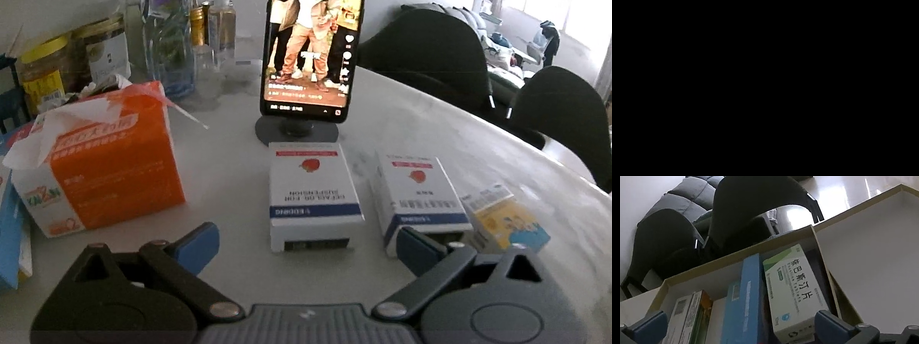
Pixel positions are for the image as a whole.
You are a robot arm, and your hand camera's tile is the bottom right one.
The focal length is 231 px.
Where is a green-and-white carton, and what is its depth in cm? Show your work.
Position in the image: (795, 292)
Edges: (770, 307), (819, 286)
Apparent size = √((819 − 770)² + (307 − 286)²) = 53 px
Actual size ≈ 5.0 cm
Depth = focal length × actual size ÷ apparent size = 231 × 5.0 ÷ 53 = 21.8 cm
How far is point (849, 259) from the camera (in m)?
0.315
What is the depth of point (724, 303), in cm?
31.9
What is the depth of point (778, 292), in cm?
22.4
